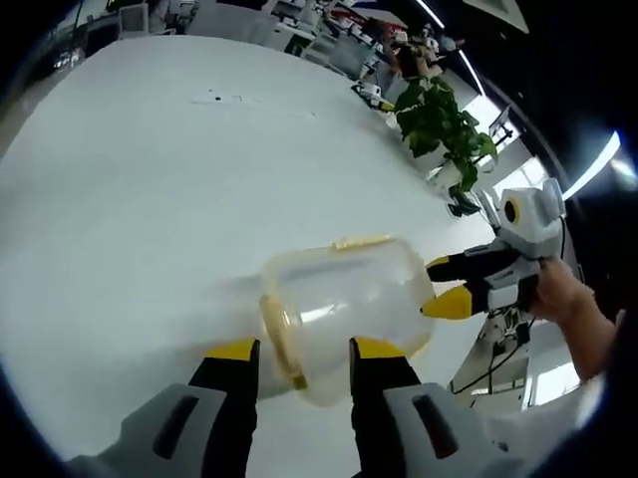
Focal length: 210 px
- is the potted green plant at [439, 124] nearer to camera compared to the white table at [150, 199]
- No
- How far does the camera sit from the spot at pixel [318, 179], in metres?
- That's 0.295 metres.
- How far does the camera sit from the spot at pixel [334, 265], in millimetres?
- That's 240 millimetres.
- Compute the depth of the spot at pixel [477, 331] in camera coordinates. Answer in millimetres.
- Its depth is about 375 millimetres.
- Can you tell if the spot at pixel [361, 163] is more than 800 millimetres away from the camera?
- No
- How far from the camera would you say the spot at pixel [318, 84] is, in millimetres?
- Depth: 528 millimetres.
